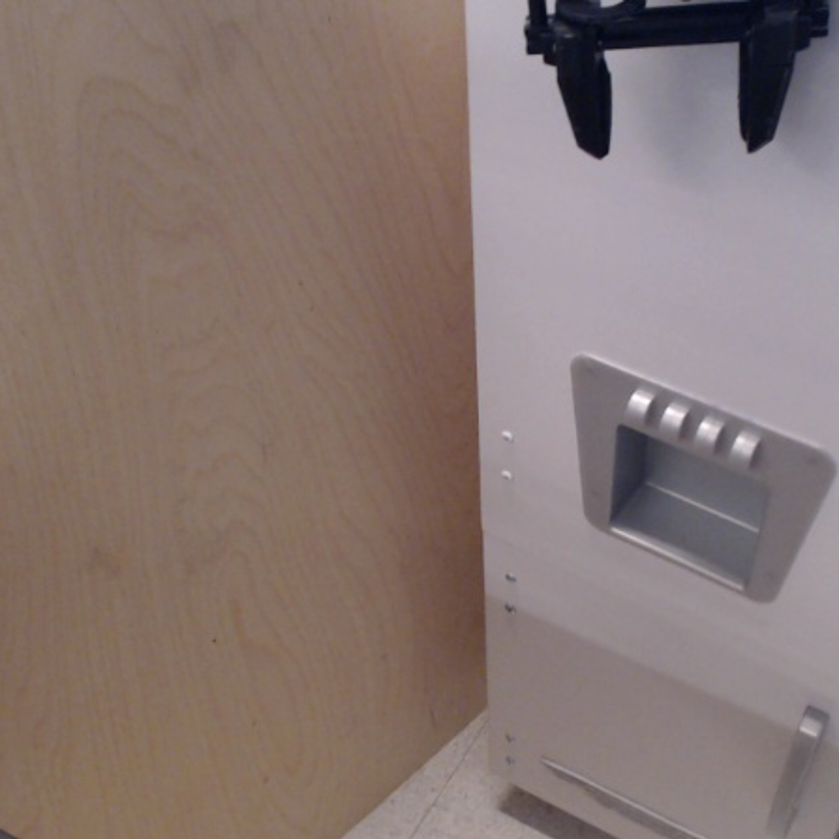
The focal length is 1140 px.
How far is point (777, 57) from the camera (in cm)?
37.7
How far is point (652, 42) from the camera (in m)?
0.388
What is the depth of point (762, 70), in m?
0.381
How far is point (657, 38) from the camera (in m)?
0.386
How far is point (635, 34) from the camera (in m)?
0.386
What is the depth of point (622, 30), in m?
0.386
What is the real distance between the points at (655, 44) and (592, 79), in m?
0.024
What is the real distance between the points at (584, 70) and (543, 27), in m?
0.020
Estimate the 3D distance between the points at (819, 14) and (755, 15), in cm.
2.1
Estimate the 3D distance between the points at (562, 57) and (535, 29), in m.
0.014
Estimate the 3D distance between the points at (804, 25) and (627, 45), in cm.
5.8
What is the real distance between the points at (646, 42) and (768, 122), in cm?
5.1
